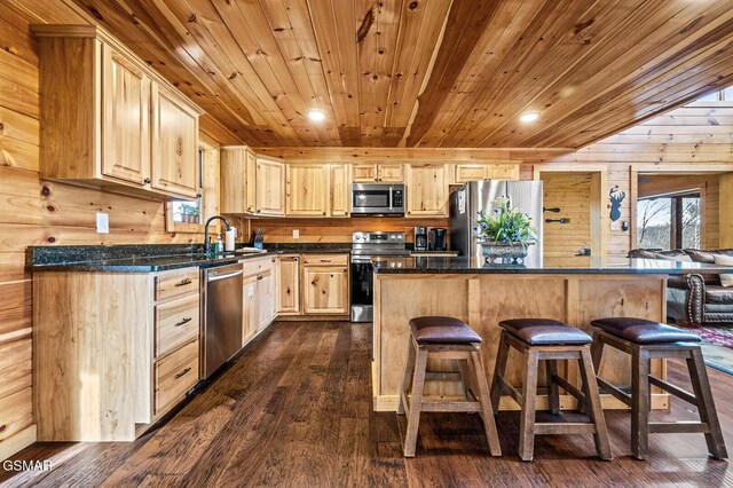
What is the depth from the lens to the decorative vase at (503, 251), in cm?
213.1
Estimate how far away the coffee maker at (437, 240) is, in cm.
474.2
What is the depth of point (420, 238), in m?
4.727
